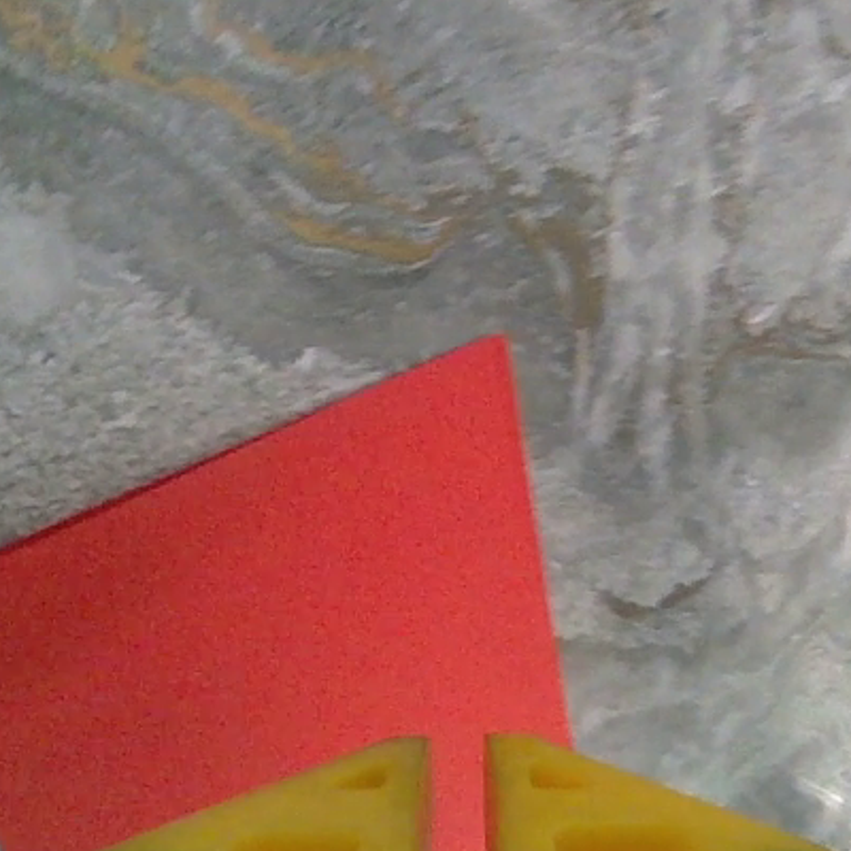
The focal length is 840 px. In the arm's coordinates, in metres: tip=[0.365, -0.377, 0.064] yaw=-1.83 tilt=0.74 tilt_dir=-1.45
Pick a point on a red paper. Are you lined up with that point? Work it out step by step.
Red paper: at (326, 592)
Where the gripper would land if lowered vertically: (265, 657)
Offset right in the picture: about 0.012 m
Offset up in the picture: about 0.007 m
Picture right, in the arm's axes = (cos(yaw), sin(yaw)) = (cos(-1.83), sin(-1.83)) = (-0.256, -0.967)
Picture up, in the arm's axes = (-sin(yaw), cos(yaw)) = (0.967, -0.256)
Move = offset right * picture right + offset up * picture up = 0.012 * (-0.256, -0.967) + 0.007 * (0.967, -0.256) = (0.004, -0.013) m
New position = tip + move = (0.365, -0.377) + (0.004, -0.013) = (0.369, -0.390) m
Length of the move = sqrt(0.004^2 + (-0.013)^2) = 0.014 m
Lined up (within 0.02 m)? 0.014 < 0.02, so yes
